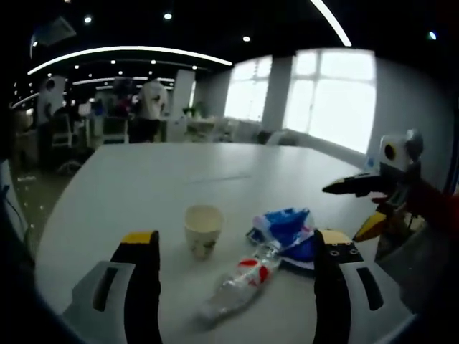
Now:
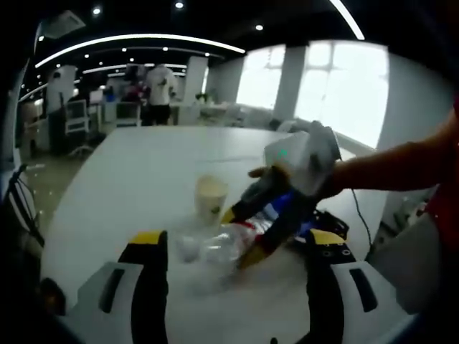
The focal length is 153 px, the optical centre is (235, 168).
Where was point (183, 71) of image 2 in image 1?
[170, 84]
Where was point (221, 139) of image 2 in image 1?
[211, 156]
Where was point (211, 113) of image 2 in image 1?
[198, 127]
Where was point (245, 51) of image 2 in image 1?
[232, 63]
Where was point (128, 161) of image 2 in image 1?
[113, 183]
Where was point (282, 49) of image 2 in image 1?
[269, 60]
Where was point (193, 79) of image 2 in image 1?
[181, 93]
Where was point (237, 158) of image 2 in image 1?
[228, 176]
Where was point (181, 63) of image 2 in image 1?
[169, 76]
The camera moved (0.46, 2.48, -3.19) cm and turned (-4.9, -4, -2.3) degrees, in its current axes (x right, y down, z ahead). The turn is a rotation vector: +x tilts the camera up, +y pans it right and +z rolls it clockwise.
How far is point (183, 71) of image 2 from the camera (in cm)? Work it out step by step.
In image 1: (170, 84)
Lens distortion: too large to triangulate
Depth by eye: about 474.1 cm
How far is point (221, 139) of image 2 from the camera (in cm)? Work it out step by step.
In image 1: (211, 156)
Lens distortion: small
With the camera's turn undone = (211, 156) rotated by (4.9, 4, 2.3) degrees = (222, 142)
Disparity in y = 142 - 139 = 3 px, too small to triangulate
Depth by eye: about 86.3 cm
